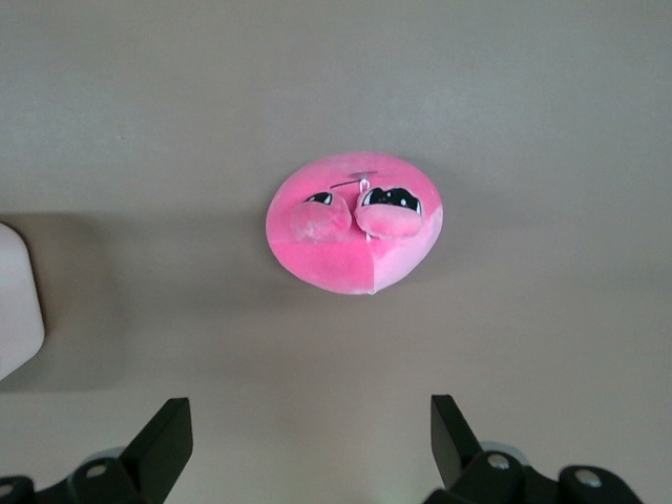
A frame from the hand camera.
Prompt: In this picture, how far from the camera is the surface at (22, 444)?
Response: 61.0 cm

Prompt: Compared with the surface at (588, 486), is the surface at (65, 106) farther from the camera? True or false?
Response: true

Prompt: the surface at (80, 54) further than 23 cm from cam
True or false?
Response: true

